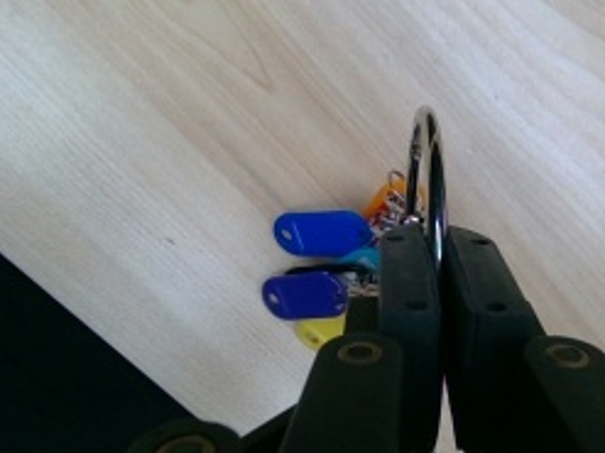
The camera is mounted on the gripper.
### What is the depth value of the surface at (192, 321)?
around 25.5 centimetres

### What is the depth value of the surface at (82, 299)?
around 25.4 centimetres

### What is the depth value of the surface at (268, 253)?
around 25.1 centimetres

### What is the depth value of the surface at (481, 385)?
around 7.6 centimetres

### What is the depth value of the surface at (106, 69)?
around 24.3 centimetres

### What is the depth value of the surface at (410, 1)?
around 23.8 centimetres

